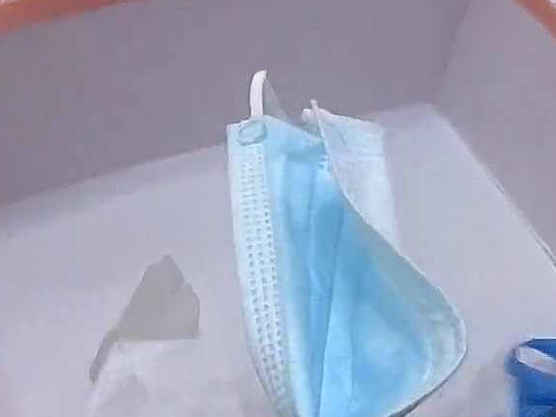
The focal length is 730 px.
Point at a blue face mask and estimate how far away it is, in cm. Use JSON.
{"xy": [352, 335], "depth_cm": 15.2}
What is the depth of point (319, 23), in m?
0.343
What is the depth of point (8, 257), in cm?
32.3
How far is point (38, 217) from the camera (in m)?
0.338
